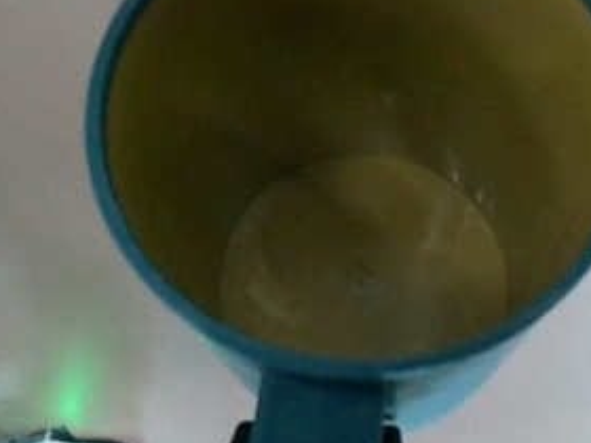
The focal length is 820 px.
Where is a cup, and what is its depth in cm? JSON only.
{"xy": [366, 98], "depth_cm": 18.7}
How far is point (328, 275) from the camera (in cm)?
19.9
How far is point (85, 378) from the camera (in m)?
0.931
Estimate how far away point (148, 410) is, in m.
0.998
